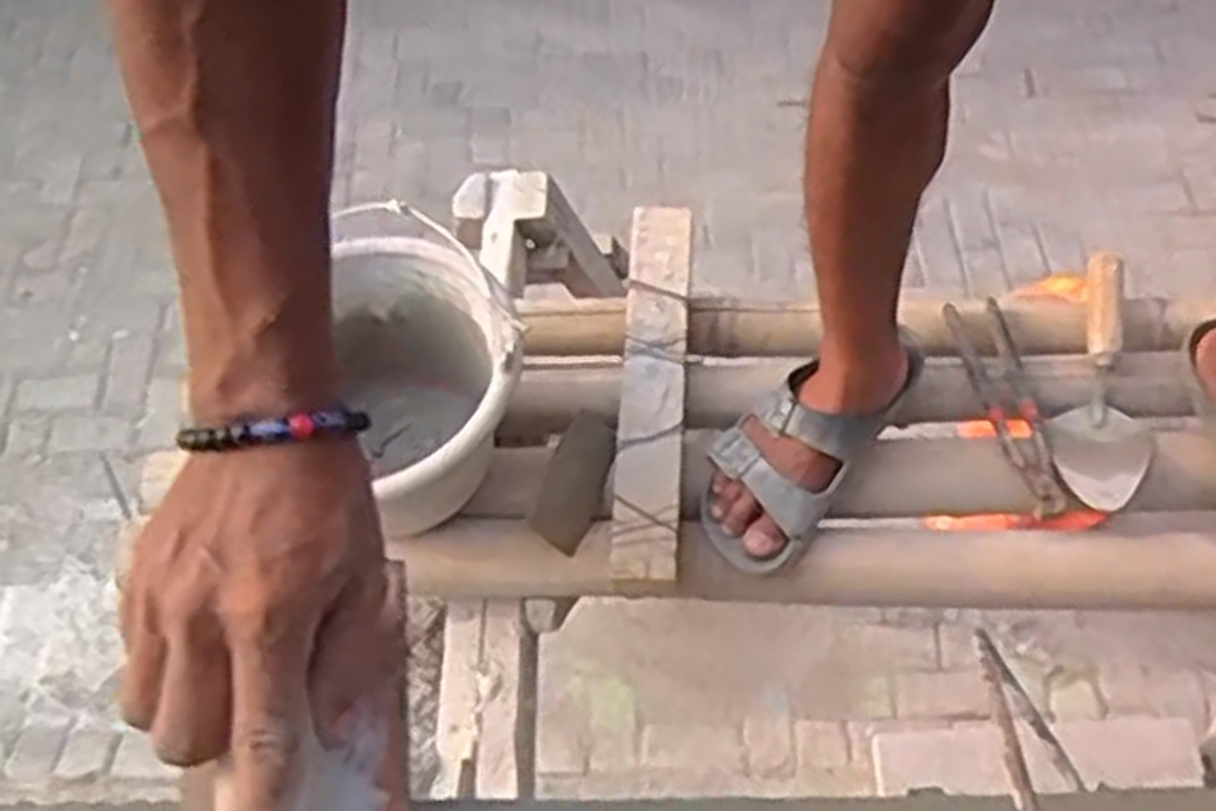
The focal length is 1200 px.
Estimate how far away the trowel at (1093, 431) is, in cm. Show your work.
Edge pixels: (1089, 257), (1130, 501)
Physical size: about 22.3 cm
Apparent size = sqrt((1130 - 1089)^2 + (501 - 257)^2) = 247 px
Depth = focal length * physical size / apparent size = 1200 * 22.3 / 247 = 108.3 cm
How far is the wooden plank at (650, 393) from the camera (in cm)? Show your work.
Edge pixels: (661, 206), (641, 580)
Physical size: about 33.7 cm
Apparent size = sqrt((661 - 641)^2 + (580 - 206)^2) = 375 px
Depth = focal length * physical size / apparent size = 1200 * 33.7 / 375 = 107.8 cm
